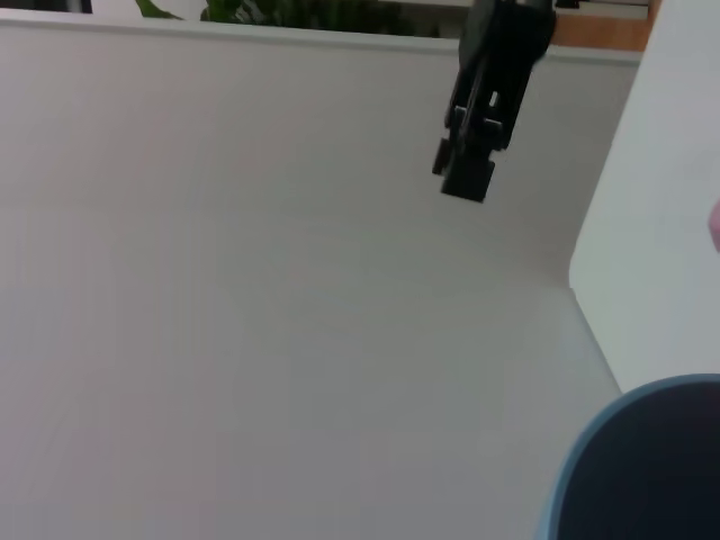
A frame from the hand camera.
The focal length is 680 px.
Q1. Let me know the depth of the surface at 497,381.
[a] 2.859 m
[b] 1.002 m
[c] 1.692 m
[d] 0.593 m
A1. d

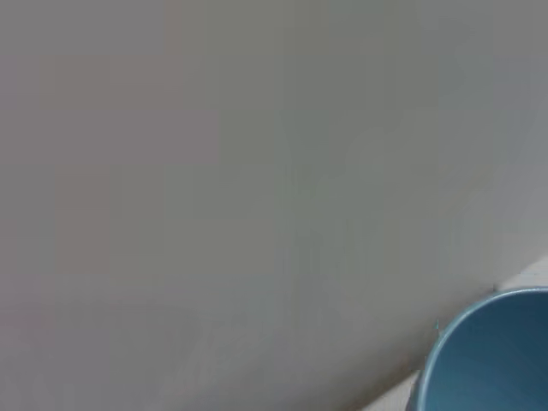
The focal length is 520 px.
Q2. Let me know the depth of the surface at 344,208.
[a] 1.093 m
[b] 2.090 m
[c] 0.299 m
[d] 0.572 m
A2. c

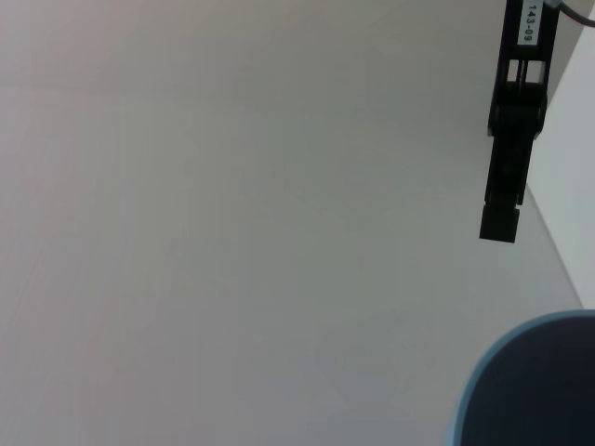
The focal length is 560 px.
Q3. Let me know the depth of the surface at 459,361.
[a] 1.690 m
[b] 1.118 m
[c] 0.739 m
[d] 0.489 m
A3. d

